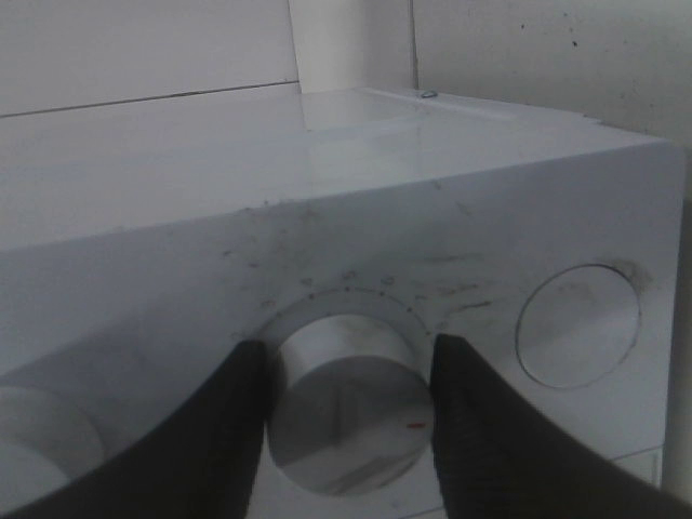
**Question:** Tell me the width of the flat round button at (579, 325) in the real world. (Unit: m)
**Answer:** 0.03 m.

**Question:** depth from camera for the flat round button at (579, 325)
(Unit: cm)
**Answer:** 14 cm.

